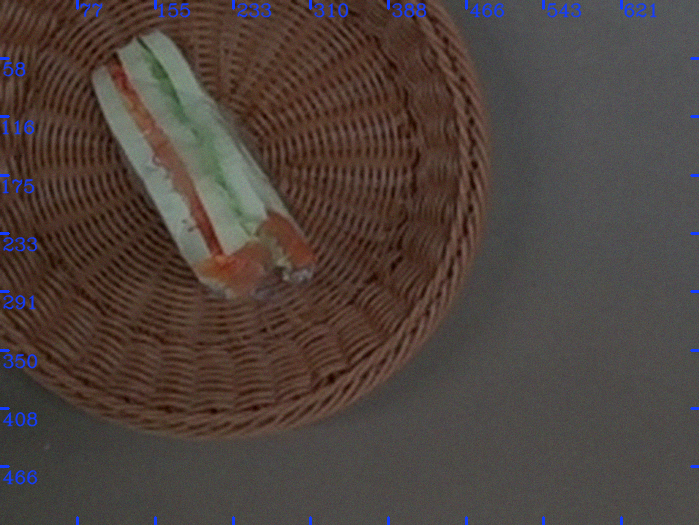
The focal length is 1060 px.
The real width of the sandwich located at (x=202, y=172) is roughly 5.1 cm.
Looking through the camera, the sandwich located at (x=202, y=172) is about 49.7 cm away.
